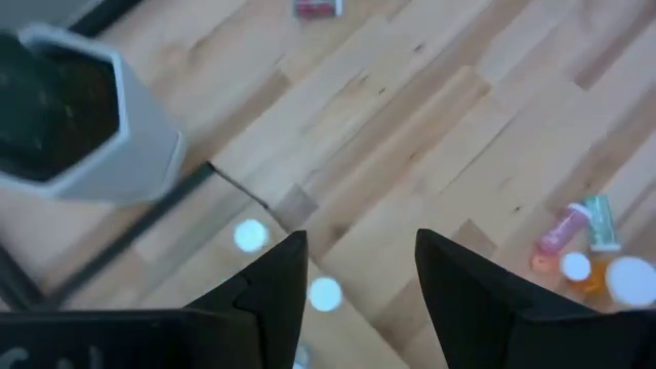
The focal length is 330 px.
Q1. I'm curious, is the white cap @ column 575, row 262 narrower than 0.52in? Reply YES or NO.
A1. NO

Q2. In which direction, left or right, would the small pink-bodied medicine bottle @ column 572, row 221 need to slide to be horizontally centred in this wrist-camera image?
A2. left

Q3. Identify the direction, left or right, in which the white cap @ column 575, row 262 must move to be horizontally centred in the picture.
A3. left

